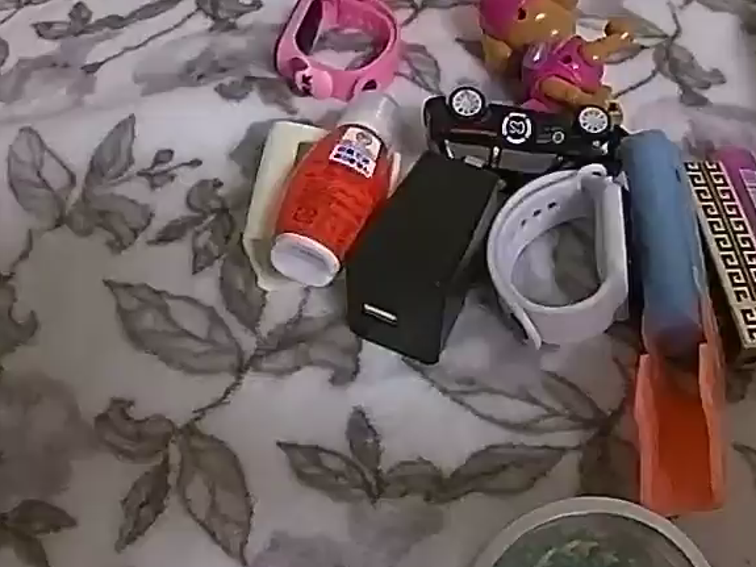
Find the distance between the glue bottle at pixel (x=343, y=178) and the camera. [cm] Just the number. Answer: 24
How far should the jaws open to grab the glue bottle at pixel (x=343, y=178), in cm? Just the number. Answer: 3
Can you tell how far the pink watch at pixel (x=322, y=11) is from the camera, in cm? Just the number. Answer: 33
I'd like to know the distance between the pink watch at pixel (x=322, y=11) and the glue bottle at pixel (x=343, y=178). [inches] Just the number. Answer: 6
